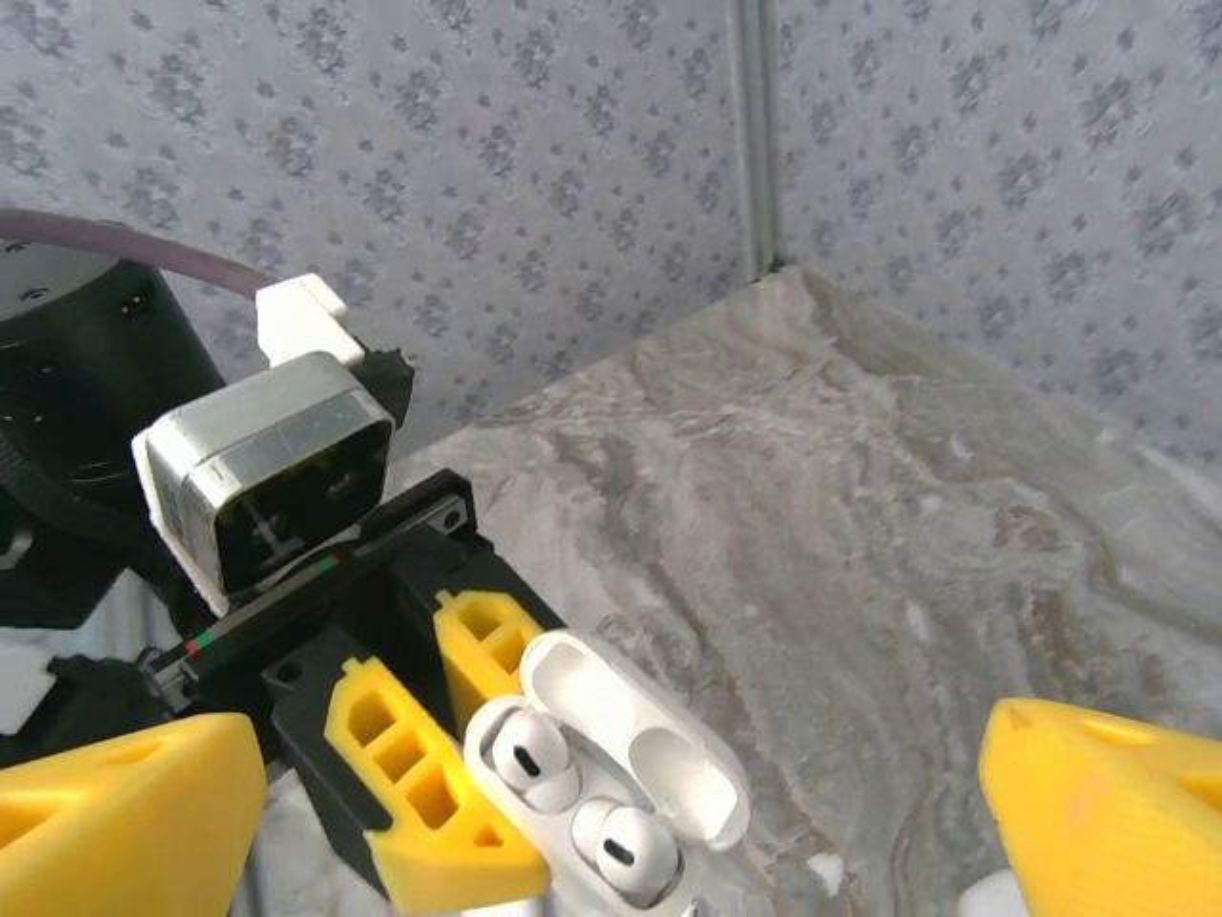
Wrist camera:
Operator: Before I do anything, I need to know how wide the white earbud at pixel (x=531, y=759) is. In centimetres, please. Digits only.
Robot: 1.5
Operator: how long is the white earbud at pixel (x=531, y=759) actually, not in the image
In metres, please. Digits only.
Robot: 0.022
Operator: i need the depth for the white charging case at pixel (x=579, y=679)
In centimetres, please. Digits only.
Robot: 16.6
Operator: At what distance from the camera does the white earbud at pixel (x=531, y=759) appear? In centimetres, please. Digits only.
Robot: 15.6
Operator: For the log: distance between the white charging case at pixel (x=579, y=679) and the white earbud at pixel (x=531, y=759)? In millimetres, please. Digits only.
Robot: 20
